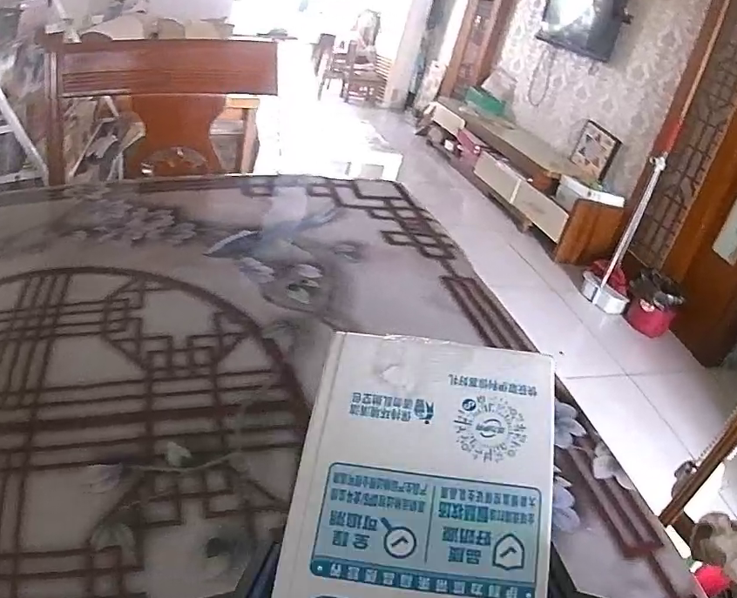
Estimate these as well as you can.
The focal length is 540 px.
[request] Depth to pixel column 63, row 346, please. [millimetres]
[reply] 382 millimeters
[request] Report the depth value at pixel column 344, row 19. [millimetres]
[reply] 4716 millimeters
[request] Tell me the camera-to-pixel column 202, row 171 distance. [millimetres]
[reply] 756 millimeters
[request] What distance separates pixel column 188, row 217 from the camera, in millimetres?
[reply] 598 millimeters
